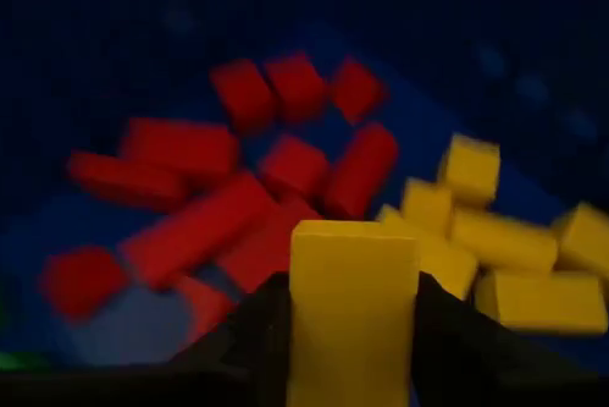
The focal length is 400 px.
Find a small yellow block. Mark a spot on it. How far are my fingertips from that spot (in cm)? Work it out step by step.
Where the fingertips would meet: pixel (347, 289), depth ≈ 10.9 cm
Small yellow block: pixel (537, 303), depth ≈ 21.1 cm
Forward = object depth - fingertip depth = 21.1 - 10.9 = 10.2 cm
Right of the fingertips ≈ 11.2 cm
Down from the fingertips ≈ 2.6 cm
Total distance = √(forward² + right² + down²) = √(10.2² + 11.2² + 2.6²) = 15.4 cm
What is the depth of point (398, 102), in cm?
28.9
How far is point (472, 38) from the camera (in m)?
0.235
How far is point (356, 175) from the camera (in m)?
0.241
